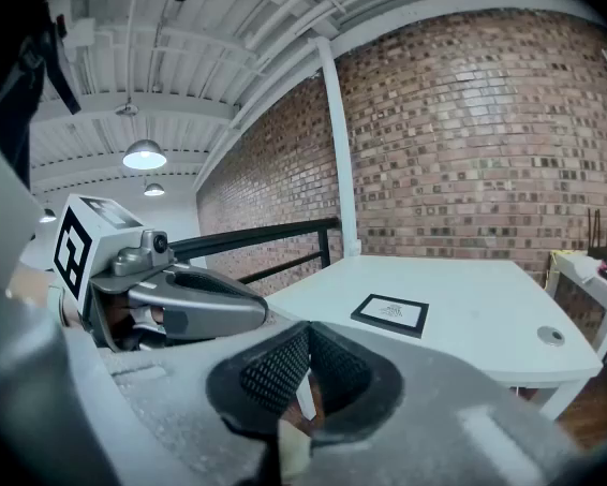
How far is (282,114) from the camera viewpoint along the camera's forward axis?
4.672ft

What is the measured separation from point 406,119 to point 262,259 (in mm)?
2036

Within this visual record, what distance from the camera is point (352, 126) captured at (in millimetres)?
981

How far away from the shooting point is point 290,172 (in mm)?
1486

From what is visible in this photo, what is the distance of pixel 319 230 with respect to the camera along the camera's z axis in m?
1.069

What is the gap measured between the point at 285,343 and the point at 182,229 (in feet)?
17.242

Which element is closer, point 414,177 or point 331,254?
point 414,177

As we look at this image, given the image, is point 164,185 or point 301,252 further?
point 164,185

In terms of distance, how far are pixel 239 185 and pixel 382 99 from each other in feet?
6.691

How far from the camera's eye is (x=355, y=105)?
0.922 m

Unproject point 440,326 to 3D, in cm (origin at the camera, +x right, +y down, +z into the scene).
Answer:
(26.7, 16.7, 24.0)

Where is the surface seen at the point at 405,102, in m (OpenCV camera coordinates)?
(0.614, -0.862, 0.699)

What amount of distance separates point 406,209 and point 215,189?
3.370m

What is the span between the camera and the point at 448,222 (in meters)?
0.707

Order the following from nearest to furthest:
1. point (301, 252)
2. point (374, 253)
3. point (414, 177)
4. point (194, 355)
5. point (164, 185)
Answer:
point (194, 355) → point (414, 177) → point (374, 253) → point (301, 252) → point (164, 185)

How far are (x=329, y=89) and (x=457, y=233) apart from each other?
4.035 feet

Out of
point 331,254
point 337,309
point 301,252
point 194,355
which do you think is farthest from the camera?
point 301,252

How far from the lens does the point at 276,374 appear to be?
0.246 feet

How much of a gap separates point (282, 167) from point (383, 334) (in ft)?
5.312

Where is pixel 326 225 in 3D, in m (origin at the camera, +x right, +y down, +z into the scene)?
(0.160, -0.119, 1.117)

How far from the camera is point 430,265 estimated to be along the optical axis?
547mm

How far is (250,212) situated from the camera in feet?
6.961

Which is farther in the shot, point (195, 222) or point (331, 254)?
point (195, 222)
